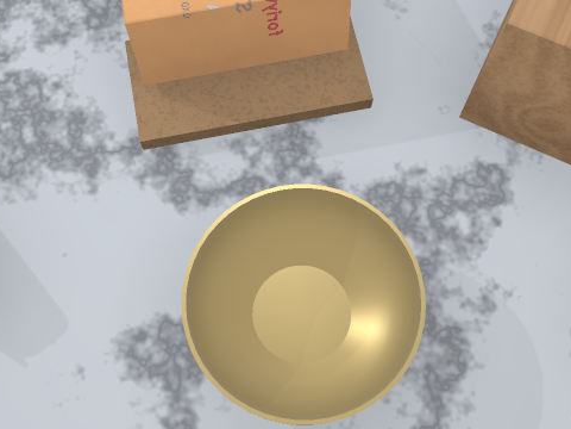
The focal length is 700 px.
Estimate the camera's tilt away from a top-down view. 19°
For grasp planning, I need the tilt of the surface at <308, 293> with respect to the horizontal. 0°
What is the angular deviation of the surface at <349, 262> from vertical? 59°
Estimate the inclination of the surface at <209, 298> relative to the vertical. 44°
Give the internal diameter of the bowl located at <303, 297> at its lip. 3 inches
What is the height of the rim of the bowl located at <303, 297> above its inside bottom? 1 inch
